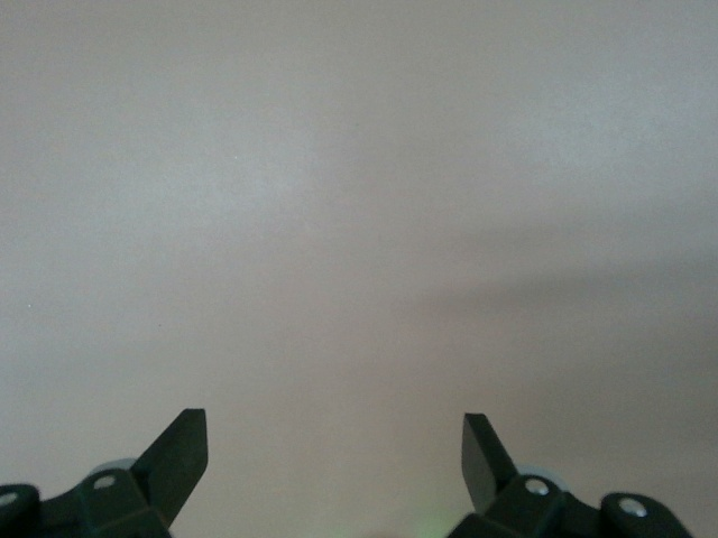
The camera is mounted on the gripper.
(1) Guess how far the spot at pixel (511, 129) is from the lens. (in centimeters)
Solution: 57.8 cm
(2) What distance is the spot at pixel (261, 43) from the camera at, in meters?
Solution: 0.569 m
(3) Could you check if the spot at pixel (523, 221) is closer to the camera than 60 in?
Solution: Yes
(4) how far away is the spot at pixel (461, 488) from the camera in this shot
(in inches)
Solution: 26.1 in
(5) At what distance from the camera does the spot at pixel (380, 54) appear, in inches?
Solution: 22.3 in
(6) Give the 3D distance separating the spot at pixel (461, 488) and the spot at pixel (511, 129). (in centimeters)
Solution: 53.0 cm
